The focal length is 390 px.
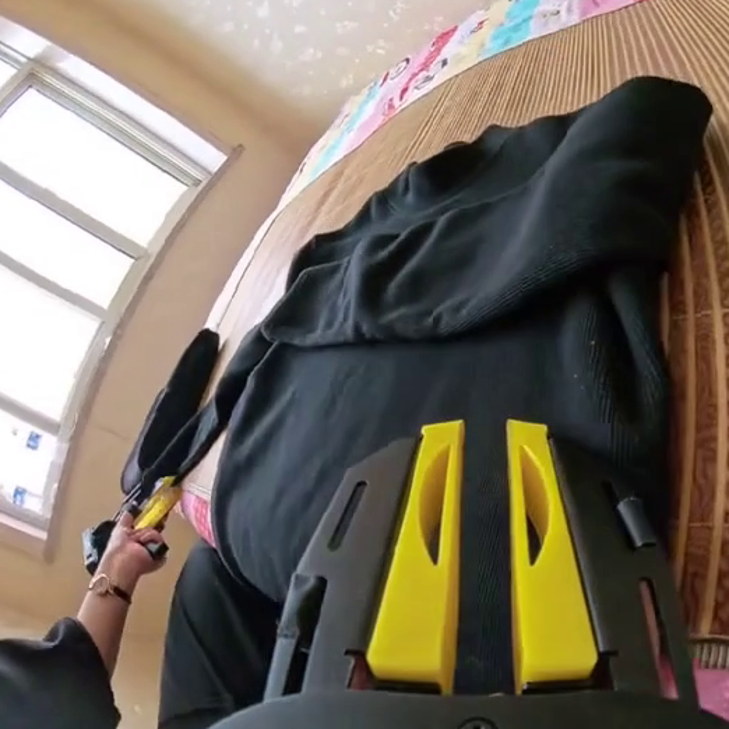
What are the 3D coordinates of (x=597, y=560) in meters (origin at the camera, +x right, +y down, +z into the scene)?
(0.044, 0.038, 0.060)

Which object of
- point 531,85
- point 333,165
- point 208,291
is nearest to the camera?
point 531,85

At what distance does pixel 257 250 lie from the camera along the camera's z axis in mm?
1154

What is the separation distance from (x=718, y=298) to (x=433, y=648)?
18.3 cm

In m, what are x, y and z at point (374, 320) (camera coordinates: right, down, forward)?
(0.007, -0.033, 0.297)

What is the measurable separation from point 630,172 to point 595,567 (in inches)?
7.69

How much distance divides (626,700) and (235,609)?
51.3 cm

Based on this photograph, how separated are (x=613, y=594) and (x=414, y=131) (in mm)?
732

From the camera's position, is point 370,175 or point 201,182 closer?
point 370,175

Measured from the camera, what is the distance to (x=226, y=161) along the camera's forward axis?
5.768ft

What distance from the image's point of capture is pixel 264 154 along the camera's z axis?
184.3 cm

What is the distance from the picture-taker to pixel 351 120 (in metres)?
1.27

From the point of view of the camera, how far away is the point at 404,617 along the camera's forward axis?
60 millimetres

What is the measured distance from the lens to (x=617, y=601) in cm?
5.1

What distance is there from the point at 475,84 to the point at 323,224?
1.167ft

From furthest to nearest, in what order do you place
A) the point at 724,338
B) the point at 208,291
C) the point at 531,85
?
1. the point at 208,291
2. the point at 531,85
3. the point at 724,338

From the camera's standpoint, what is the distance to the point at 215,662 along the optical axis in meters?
0.37

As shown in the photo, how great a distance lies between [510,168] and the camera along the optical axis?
0.31 m

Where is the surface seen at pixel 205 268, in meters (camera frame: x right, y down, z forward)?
(-0.691, -0.417, 1.660)

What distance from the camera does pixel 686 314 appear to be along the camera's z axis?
0.448 feet

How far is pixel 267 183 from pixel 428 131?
1465 mm

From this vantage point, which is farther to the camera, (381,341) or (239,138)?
(239,138)

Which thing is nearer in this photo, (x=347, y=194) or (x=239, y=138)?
(x=347, y=194)
